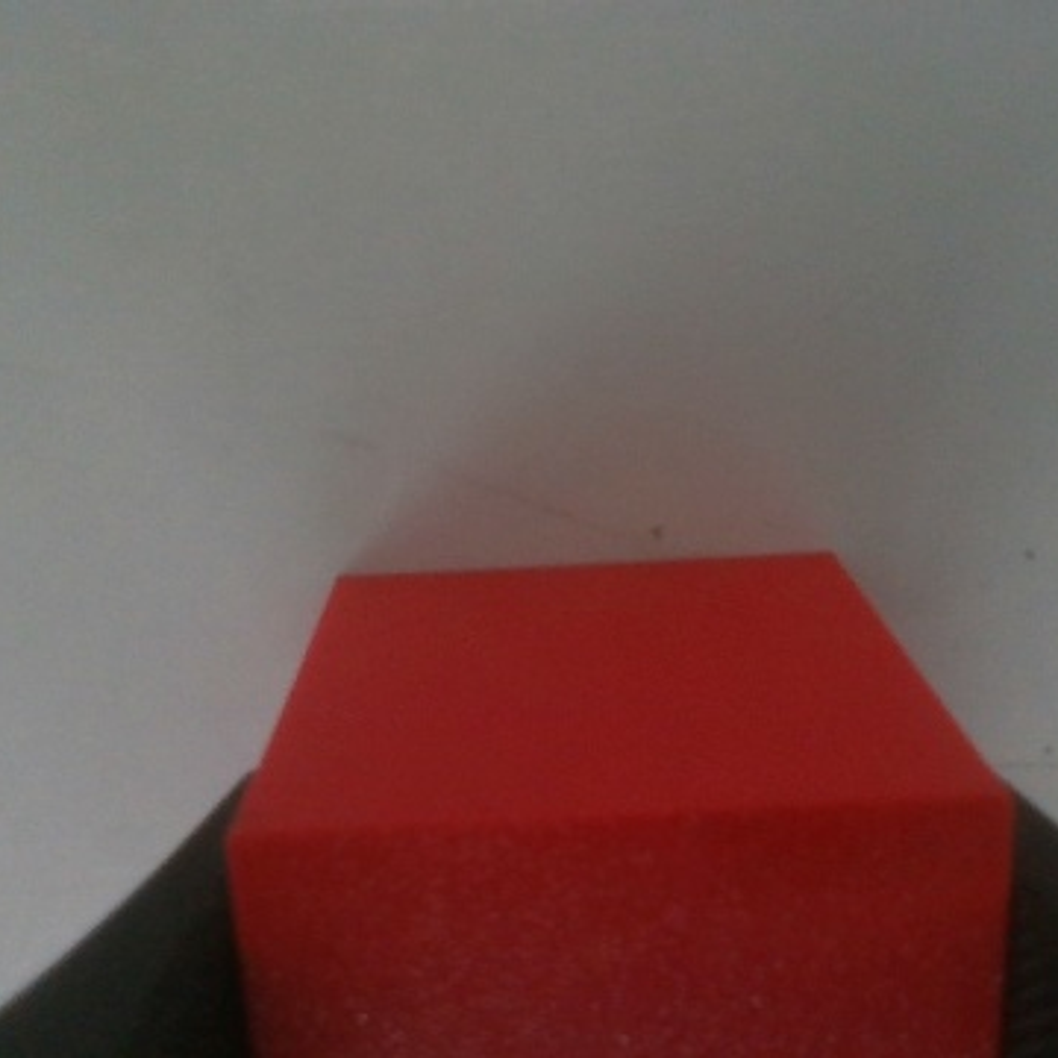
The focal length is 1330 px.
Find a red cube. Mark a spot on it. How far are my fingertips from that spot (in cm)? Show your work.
Where the fingertips would meet: pixel (635, 855), depth ≈ 11.9 cm
Red cube: pixel (621, 836), depth ≈ 8.2 cm
Forward = object depth - fingertip depth = 8.2 - 11.9 = -3.7 cm
Right of the fingertips ≈ -0.2 cm
Down from the fingertips ≈ -1.0 cm
Distance = √(forward² + right² + down²) = √((-3.7)² + (-0.2)² + (-1.0)²) = 3.8 cm
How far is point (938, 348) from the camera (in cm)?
11.7
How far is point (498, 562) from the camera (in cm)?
12.2
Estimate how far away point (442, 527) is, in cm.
12.0
